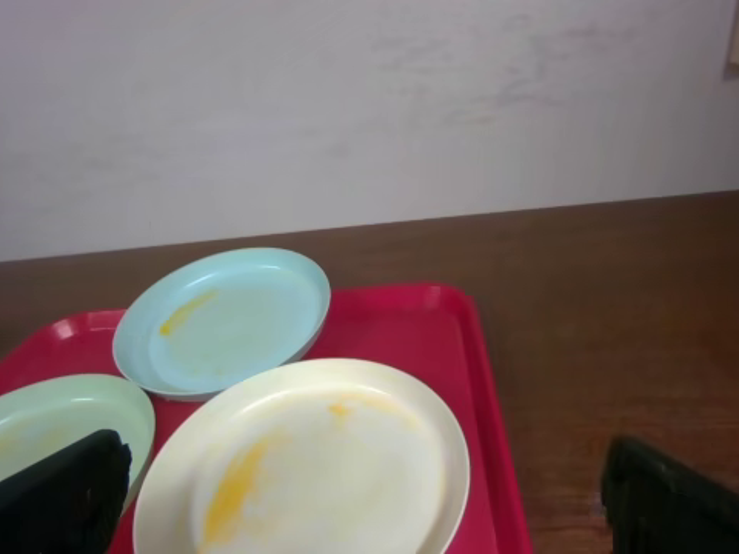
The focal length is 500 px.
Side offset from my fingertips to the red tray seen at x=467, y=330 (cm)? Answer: The off-center distance of the red tray seen at x=467, y=330 from the gripper centerline is 8.2 cm to the right.
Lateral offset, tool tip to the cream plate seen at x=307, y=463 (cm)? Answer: Lining my fingers up with the cream plate seen at x=307, y=463 takes a sideways move of 3.5 cm to the left.
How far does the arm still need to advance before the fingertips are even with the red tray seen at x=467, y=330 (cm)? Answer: The axial distance from the jaws to the red tray seen at x=467, y=330 is 27.3 cm.
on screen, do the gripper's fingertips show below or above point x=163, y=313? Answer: The gripper's fingertips appear below point x=163, y=313 in the image.
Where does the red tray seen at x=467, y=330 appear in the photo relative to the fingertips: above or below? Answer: In the photo, the red tray seen at x=467, y=330 is above the fingertips.
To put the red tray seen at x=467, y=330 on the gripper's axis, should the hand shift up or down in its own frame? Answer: To aim directly at the red tray seen at x=467, y=330, the end effector must shift, in its own frame, down.
